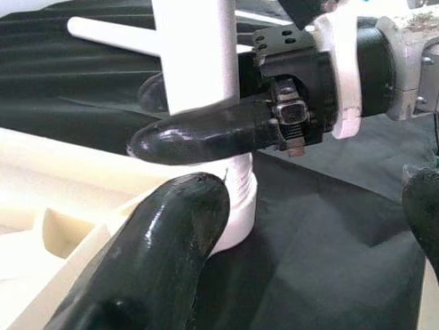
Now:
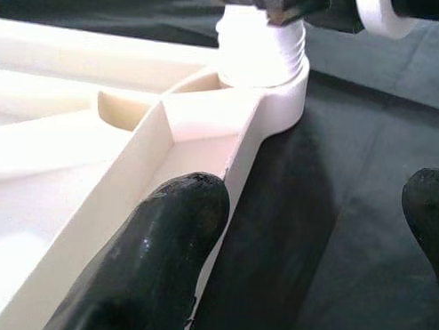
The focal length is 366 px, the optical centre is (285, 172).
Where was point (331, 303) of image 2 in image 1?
out of view
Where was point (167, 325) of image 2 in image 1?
on the gripper
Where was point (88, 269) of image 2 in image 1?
on the gripper
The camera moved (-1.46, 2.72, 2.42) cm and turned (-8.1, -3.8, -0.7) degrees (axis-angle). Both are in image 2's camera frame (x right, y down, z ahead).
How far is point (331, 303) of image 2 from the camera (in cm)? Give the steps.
In image 1: out of view, so can't triangulate
Estimated depth ≈ 17.4 cm
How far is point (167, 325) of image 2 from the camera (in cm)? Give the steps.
In image 1: it moves with the camera, so can't triangulate
Estimated depth ≈ 6.5 cm
